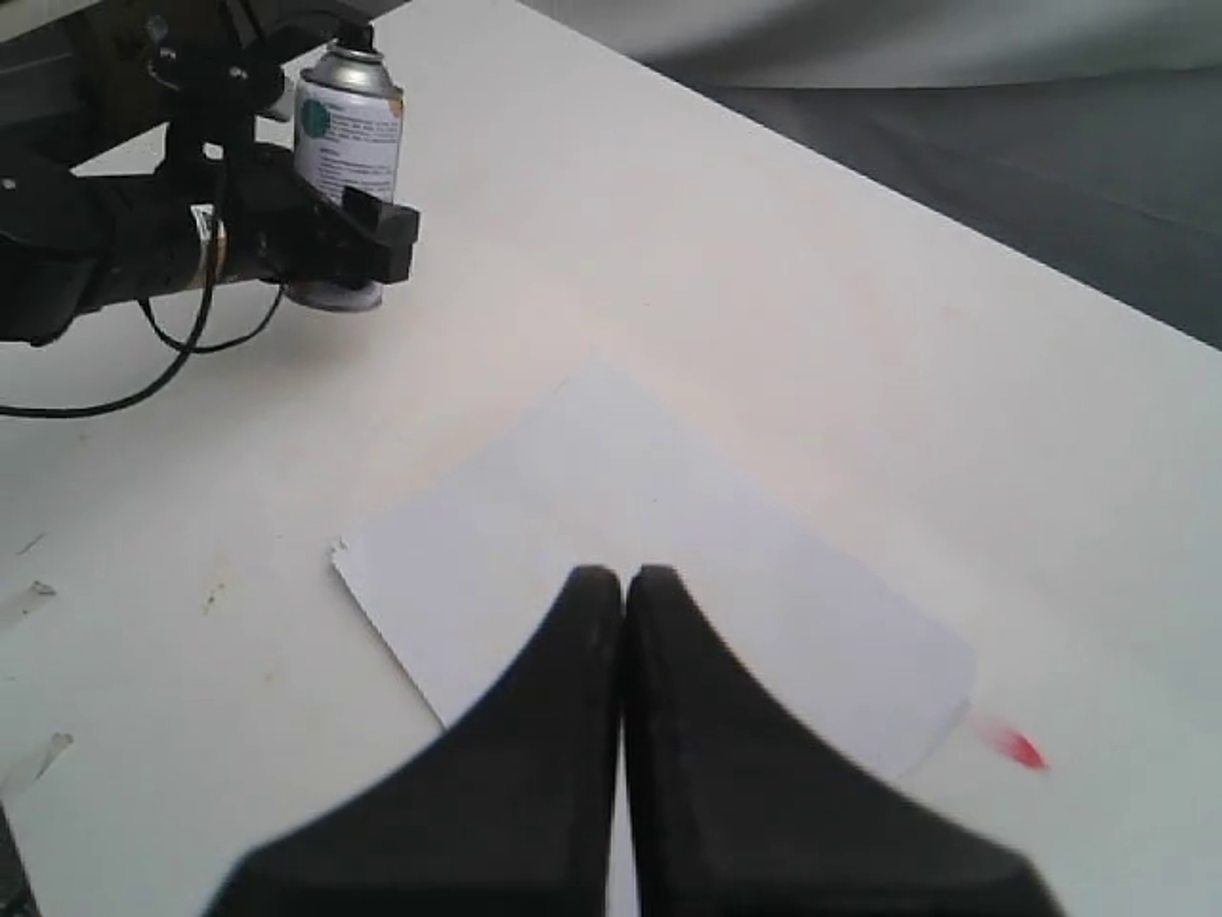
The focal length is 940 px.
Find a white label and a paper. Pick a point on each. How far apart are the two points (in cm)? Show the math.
White label: pixel (350, 134), depth ≈ 54.2 cm
Paper: pixel (600, 478), depth ≈ 59.0 cm
Difference across the image ≈ 24.6 cm
Depth difference = 59.0 - 54.2 = 4.8 cm
Straight-line distance = sqrt(difference across the image^2 + depth difference^2) = sqrt(24.6^2 + 4.8^2) = 25.1 cm
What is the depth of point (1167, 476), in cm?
53.8
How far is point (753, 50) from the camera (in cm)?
113.1
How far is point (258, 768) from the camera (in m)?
0.50
